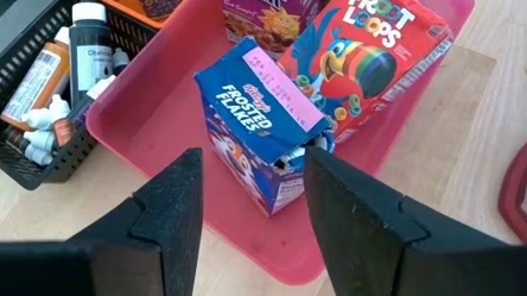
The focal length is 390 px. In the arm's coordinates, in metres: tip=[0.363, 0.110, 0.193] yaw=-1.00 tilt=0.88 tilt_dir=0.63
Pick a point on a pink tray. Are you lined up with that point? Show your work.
Pink tray: at (153, 118)
Spot straight below the gripper: (250, 254)
Error right in the image: about -0.079 m
Error up in the image: about 0.112 m
Image right, in the arm's axes = (cos(yaw), sin(yaw)) = (cos(-1.00), sin(-1.00)) = (0.540, -0.841)
Image up, in the arm's axes = (-sin(yaw), cos(yaw)) = (0.841, 0.540)
Move = error right * image right + error up * image up = -0.079 * (0.540, -0.841) + 0.112 * (0.841, 0.540) = (0.052, 0.127) m
Target = tip + move = (0.363, 0.110) + (0.052, 0.127) = (0.415, 0.237) m
Length of the move = sqrt(0.052^2 + 0.127^2) = 0.137 m
Lined up (within 0.02 m)? 0.137 >= 0.02, so no
